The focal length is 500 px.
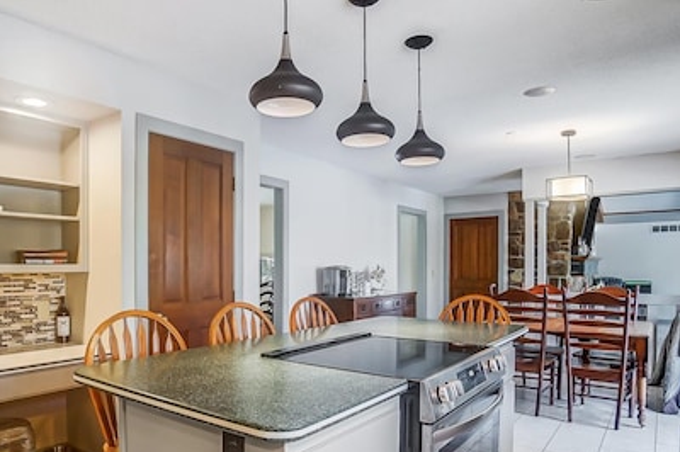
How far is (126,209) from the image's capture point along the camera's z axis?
2.83 m

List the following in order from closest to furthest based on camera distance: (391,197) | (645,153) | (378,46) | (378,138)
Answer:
(378,138) < (378,46) < (645,153) < (391,197)

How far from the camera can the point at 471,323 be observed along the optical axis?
2950 mm

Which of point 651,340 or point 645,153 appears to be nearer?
point 651,340

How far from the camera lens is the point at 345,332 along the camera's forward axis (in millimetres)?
2563

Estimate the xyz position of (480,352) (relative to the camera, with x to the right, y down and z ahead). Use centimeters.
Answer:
(53, 49, 197)

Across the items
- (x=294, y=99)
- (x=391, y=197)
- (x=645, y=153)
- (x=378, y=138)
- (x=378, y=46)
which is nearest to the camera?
(x=294, y=99)

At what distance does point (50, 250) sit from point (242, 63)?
1.66 metres

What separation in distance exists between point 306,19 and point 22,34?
4.64 ft

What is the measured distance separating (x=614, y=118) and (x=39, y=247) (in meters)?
4.45

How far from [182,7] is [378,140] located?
3.68ft

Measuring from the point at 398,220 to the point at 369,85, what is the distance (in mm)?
4052

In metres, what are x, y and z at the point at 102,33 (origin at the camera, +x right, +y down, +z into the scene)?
(-1.25, -1.00, 2.64)

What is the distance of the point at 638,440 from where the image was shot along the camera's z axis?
12.3 ft

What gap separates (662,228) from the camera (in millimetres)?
9902

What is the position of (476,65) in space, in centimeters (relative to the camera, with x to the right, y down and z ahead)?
(80, -95, 325)

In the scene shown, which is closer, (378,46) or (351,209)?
(378,46)

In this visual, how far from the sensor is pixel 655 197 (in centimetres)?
753

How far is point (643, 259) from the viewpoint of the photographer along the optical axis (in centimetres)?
1013

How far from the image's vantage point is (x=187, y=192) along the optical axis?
3216 millimetres

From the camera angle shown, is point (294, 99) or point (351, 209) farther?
point (351, 209)

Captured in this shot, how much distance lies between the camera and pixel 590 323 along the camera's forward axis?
434 cm

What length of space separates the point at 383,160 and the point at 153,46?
336 centimetres
